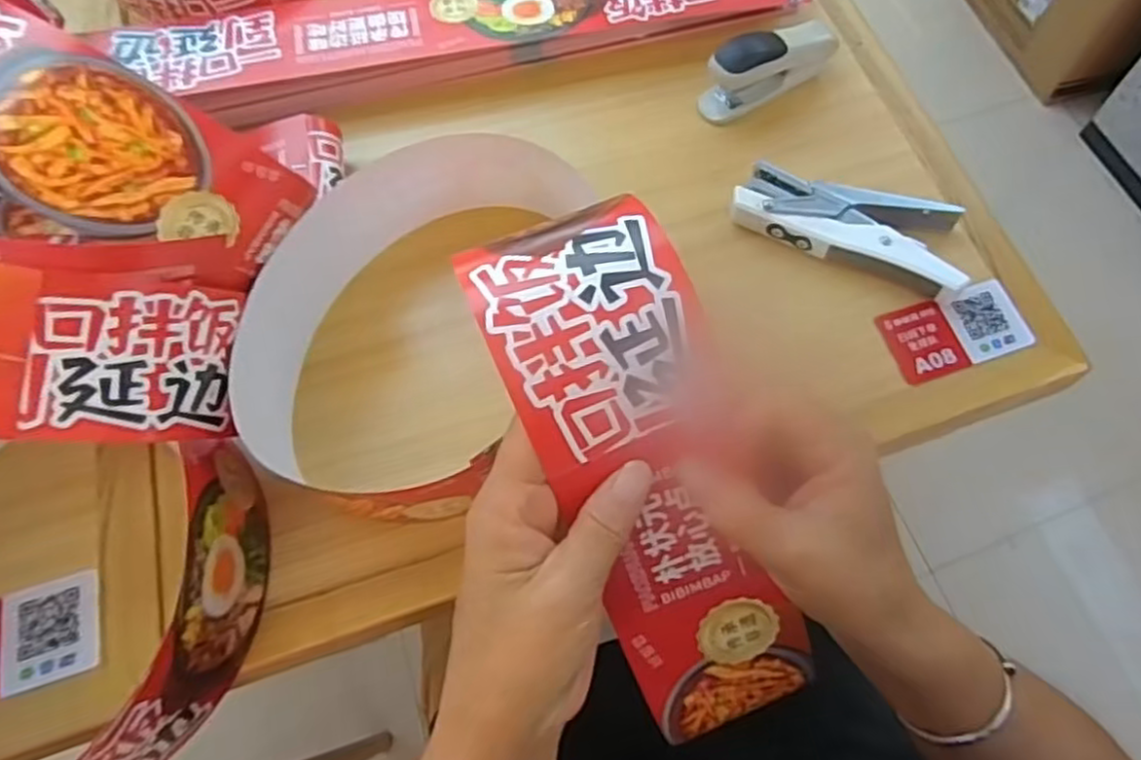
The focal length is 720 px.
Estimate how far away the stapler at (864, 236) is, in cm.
52.7
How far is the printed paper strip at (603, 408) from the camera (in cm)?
31.5
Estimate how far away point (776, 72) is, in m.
0.557
